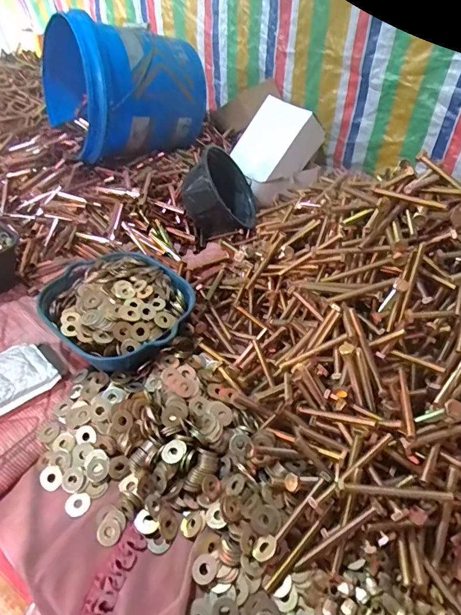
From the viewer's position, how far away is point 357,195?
60.3 centimetres

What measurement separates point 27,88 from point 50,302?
2.729 feet

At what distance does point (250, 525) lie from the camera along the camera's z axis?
0.41m

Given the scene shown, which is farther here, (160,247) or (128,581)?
(160,247)

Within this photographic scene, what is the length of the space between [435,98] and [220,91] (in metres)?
0.60

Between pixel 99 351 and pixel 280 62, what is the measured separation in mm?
864

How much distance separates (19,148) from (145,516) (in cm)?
85.5

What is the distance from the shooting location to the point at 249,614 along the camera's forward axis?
1.246 ft

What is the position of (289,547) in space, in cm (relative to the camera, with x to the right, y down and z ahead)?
(5.8, 23.6, 41.1)

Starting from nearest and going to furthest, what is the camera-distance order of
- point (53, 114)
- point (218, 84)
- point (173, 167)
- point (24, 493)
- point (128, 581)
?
1. point (128, 581)
2. point (24, 493)
3. point (173, 167)
4. point (53, 114)
5. point (218, 84)

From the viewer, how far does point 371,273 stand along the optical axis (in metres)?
0.56

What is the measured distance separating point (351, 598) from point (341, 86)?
3.214 feet

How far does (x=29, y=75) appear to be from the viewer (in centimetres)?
114.5

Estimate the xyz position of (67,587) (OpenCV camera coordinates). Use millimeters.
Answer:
(-156, 267, 399)

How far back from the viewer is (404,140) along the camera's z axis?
3.103ft

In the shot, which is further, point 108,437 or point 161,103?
point 161,103

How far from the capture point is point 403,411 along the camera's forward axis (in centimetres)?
43.6

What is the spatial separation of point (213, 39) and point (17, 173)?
0.64m

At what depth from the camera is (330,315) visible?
20.25 inches

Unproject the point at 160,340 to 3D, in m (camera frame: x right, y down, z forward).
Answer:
(-0.089, 0.043, 0.532)

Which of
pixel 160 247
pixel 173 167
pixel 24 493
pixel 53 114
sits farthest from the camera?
pixel 53 114

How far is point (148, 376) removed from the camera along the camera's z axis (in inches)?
20.95

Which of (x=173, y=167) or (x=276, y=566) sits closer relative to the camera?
(x=276, y=566)
